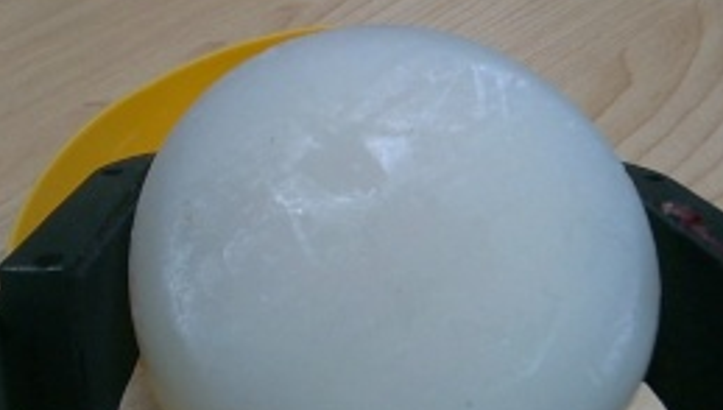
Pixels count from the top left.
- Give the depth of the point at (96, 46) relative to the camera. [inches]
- 8.7 in
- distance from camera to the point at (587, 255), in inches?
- 2.9 in
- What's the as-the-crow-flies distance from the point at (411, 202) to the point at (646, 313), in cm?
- 3.1 cm
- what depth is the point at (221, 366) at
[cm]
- 6.8 cm
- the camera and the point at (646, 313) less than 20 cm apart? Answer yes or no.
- Yes
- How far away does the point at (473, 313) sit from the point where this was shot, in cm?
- 6.9 cm
